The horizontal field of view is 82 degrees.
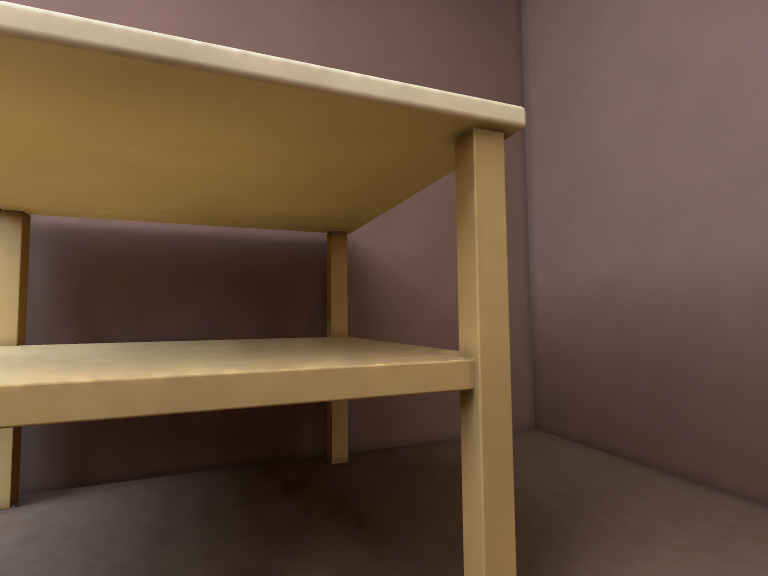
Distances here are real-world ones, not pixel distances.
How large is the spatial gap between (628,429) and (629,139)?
1043mm

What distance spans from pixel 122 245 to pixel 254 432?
2.564 ft

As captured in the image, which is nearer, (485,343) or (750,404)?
(485,343)

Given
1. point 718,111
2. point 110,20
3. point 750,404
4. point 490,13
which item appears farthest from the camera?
point 490,13

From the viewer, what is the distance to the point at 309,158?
2.900ft

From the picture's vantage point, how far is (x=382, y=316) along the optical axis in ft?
5.869

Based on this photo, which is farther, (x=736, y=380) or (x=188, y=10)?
(x=188, y=10)

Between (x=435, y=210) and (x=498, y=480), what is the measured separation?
1.360 m

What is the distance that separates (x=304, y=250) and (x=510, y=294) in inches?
38.00

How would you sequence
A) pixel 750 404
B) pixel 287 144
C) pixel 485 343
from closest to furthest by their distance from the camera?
1. pixel 485 343
2. pixel 287 144
3. pixel 750 404

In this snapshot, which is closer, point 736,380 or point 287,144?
point 287,144

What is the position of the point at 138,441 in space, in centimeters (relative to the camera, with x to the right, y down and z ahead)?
(-80.5, 50.3, 144.5)

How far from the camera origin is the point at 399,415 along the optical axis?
178.8 cm

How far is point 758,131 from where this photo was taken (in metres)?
1.216

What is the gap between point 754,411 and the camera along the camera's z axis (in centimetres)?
121.6

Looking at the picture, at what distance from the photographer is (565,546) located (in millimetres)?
995

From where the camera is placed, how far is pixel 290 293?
65.29 inches

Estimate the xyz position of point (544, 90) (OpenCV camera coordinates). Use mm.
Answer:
(729, -897, 2003)

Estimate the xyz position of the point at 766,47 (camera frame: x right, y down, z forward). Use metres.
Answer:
(1.043, -0.655, 1.202)

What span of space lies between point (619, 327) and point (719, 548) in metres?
0.782

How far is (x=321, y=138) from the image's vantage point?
2.578ft

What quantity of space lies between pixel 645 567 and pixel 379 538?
56.6 centimetres

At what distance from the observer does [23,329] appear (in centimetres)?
129.4
